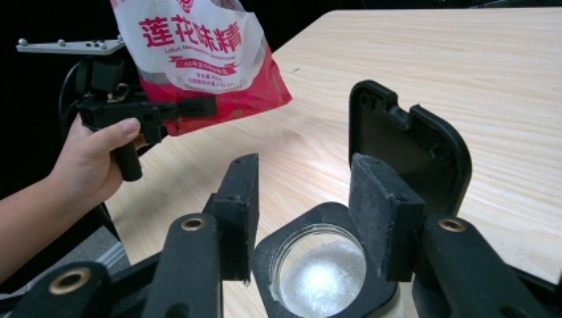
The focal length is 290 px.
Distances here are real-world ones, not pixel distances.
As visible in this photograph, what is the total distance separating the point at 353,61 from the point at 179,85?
28.5cm

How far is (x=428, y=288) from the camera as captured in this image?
0.227ft

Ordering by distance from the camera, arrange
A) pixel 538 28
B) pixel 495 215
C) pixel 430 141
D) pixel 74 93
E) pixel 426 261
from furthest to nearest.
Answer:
pixel 538 28, pixel 74 93, pixel 495 215, pixel 430 141, pixel 426 261

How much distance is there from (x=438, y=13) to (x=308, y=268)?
482 mm

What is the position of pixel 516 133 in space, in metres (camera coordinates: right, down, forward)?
(0.223, -0.024, 0.271)

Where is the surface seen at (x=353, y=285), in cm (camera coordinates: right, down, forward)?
(4.2, 7.4, 16.8)

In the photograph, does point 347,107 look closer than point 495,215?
No

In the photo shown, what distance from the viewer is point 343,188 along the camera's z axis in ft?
0.99

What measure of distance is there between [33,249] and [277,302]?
0.31m

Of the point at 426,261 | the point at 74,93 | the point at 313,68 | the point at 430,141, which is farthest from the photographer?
the point at 313,68

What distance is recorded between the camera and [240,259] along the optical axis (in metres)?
0.07

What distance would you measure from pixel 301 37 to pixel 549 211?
0.51m

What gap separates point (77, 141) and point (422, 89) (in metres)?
0.40

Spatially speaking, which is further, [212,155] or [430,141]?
[212,155]

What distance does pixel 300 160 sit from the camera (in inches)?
13.85

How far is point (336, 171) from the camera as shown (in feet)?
1.05

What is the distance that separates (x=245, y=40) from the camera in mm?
280

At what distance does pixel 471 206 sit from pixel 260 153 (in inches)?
9.62

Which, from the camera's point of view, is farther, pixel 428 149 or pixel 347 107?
pixel 347 107

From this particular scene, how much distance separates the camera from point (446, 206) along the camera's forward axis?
11.5 cm

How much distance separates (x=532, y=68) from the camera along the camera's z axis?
318 mm

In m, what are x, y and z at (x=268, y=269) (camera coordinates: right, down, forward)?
(-0.007, 0.069, 0.178)

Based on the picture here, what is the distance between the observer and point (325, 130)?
14.66 inches
